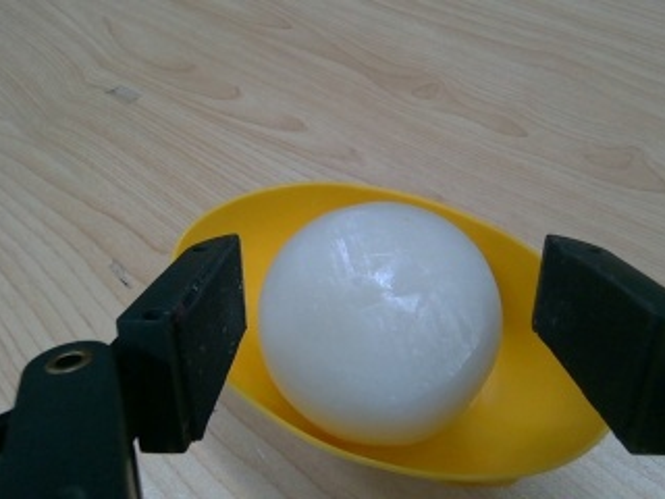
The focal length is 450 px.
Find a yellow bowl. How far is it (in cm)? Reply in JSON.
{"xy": [528, 425], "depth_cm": 11.9}
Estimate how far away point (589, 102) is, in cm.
23.1
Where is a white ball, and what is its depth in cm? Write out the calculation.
Location: (379, 306)
Edge pixels: (380, 202), (380, 443)
Apparent size = 443 - 202 = 241 px
Real size ≈ 6.4 cm
Distance from the camera = focal length * real size / apparent size = 450 * 6.4 / 241 = 12.0 cm
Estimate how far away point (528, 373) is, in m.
0.129
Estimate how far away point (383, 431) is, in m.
0.107
